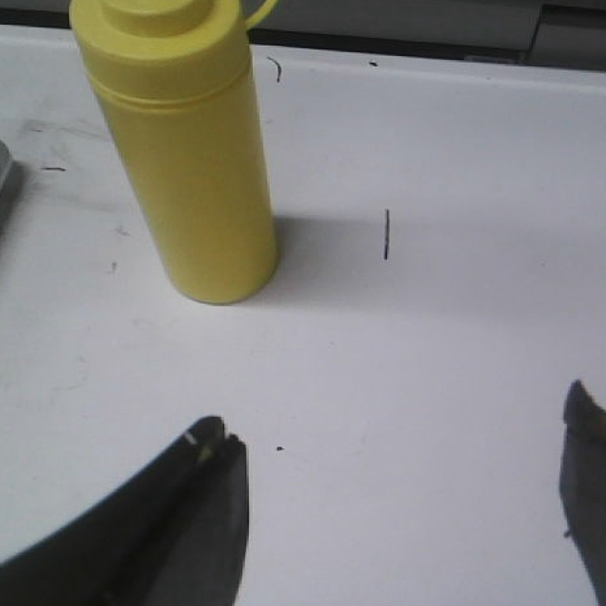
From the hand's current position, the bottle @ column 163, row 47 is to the left.
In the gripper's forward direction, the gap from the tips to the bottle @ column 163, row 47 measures 0.139 m.
